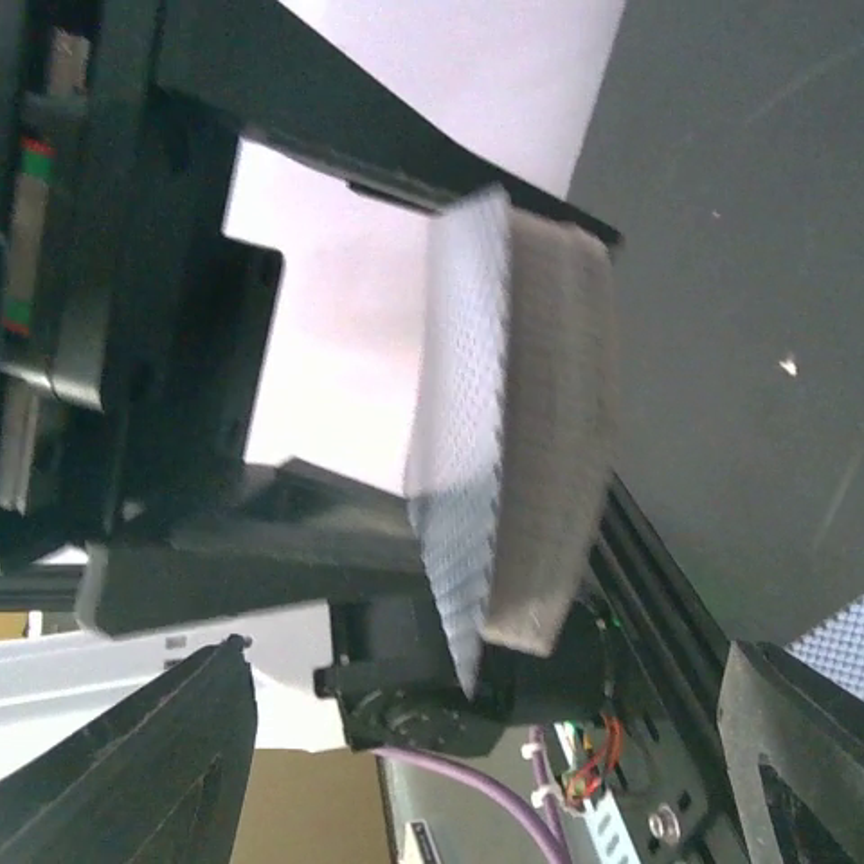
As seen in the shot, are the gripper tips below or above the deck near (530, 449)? below
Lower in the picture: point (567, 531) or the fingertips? the fingertips
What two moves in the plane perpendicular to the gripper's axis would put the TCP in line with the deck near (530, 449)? 0.005 meters right, then 0.029 meters up
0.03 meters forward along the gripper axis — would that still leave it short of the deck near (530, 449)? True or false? false
